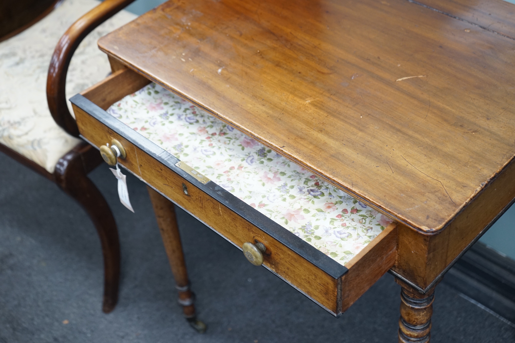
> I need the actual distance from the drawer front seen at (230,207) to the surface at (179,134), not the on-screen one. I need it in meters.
About 0.27 m.
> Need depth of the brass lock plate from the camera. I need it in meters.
About 1.38 m.
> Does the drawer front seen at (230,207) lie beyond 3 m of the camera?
No.
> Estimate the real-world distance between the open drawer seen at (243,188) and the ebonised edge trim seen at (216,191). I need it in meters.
About 0.09 m.
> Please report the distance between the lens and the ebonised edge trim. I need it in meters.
About 1.34 m.
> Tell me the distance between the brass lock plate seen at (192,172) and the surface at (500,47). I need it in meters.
About 0.59 m.
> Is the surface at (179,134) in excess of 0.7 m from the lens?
Yes.
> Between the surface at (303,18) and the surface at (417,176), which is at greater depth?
The surface at (303,18).
